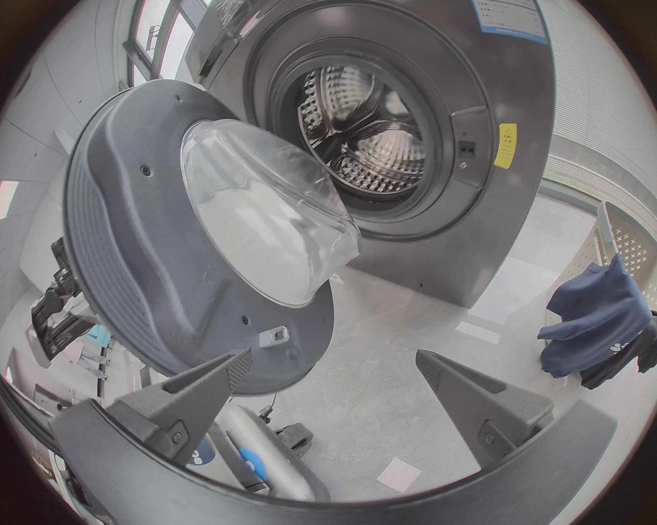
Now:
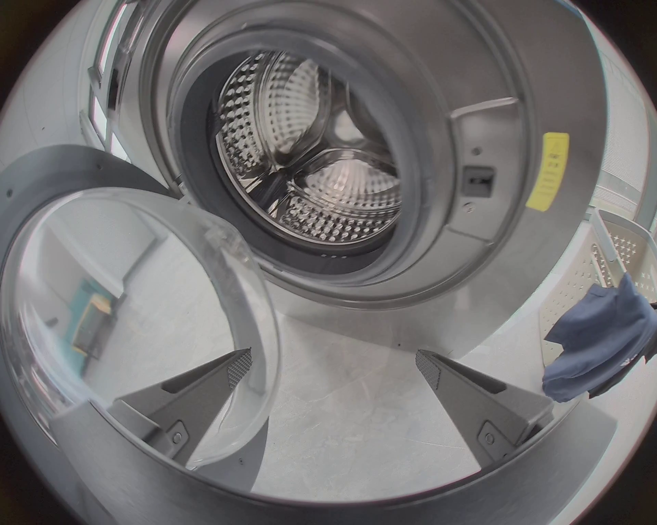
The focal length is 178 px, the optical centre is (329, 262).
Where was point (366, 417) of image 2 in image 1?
[385, 344]
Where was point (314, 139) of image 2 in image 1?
[368, 111]
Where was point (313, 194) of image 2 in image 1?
[363, 157]
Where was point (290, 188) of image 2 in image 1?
[343, 149]
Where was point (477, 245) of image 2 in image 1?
[471, 190]
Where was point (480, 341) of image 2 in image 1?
[485, 284]
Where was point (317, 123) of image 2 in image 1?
[372, 98]
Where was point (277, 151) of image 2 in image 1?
[335, 118]
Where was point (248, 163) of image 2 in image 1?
[311, 126]
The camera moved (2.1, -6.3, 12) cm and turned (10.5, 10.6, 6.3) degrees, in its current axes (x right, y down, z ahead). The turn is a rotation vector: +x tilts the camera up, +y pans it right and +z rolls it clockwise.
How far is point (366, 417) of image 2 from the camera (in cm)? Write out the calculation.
Match in image 1: (385, 344)
Lens distortion: too large to triangulate
Depth ≈ 35.5 cm
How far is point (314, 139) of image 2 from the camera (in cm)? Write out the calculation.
Match in image 1: (368, 111)
Lens distortion: too large to triangulate
Depth ≈ 37.7 cm
